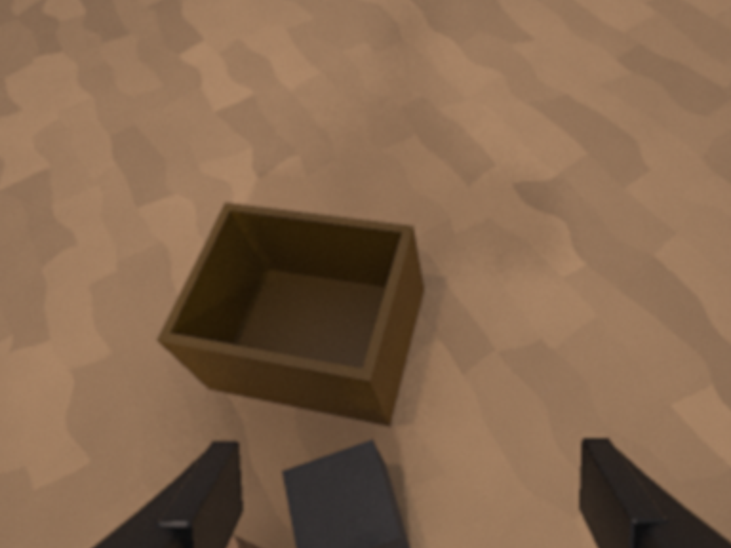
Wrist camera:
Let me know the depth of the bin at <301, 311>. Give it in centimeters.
Estimated at 31.2 centimeters.
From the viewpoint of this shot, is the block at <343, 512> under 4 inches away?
nope
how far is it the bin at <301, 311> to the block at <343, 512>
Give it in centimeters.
My estimate is 11.4 centimeters.
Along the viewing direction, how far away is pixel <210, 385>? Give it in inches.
About 11.5 inches.
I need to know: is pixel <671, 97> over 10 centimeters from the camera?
yep
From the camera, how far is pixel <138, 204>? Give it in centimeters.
About 37.6 centimeters from the camera.
